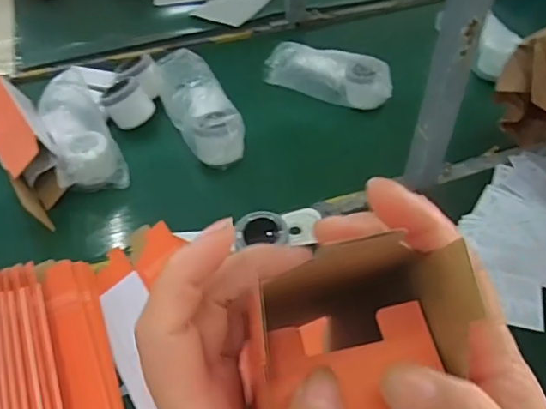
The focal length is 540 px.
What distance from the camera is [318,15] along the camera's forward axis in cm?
94.2

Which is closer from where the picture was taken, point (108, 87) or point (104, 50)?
point (108, 87)

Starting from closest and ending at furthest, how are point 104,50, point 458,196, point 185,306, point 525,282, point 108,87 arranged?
1. point 185,306
2. point 525,282
3. point 458,196
4. point 108,87
5. point 104,50

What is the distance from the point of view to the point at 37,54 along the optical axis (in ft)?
2.879

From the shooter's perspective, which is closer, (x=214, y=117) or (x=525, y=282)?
(x=525, y=282)

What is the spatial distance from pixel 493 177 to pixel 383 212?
53.6 centimetres

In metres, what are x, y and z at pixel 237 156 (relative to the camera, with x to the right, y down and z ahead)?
(-0.046, -0.063, 0.697)

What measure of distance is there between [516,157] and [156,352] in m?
0.622

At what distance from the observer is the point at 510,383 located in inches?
7.10

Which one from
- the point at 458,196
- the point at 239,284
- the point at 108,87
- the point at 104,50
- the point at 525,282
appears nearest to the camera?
the point at 239,284

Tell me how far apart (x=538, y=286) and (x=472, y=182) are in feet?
0.510

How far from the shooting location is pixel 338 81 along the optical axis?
782mm

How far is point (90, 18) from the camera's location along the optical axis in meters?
0.950

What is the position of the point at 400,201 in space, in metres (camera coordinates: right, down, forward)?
(0.043, -0.001, 0.179)

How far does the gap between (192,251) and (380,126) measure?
660 mm

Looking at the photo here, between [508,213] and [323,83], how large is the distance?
32.1 centimetres

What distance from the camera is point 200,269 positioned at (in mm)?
180

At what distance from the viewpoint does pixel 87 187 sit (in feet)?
2.186

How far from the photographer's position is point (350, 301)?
1.049 ft

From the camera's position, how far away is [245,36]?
2.980ft

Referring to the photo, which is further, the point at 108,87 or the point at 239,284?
the point at 108,87

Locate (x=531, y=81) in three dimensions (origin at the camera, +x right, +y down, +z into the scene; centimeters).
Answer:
(28.0, -13.3, 57.8)
